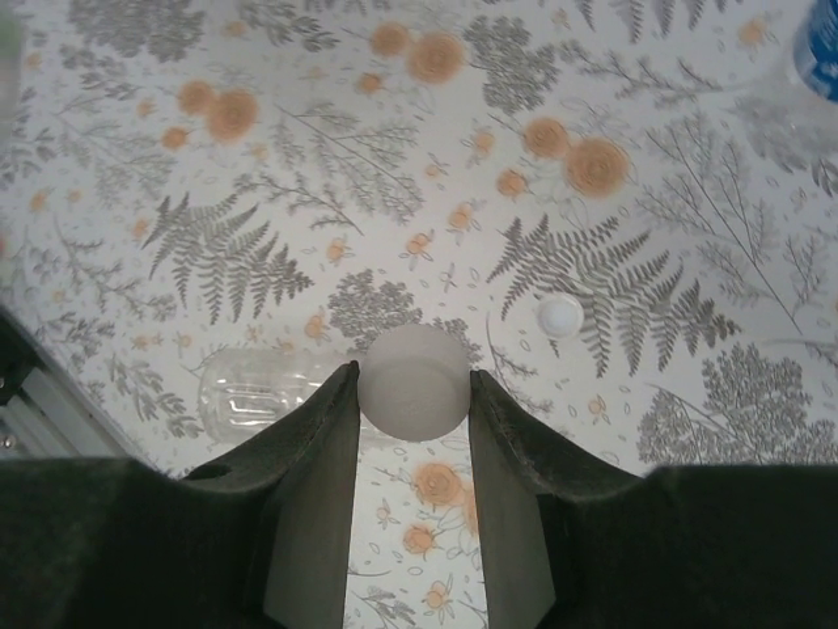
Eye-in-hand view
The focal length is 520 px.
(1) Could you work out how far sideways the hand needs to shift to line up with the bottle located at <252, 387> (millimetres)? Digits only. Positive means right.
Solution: -126
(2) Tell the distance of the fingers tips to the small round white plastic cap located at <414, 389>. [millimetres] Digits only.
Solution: 10
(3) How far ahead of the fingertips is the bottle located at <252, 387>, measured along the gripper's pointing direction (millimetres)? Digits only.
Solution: 124
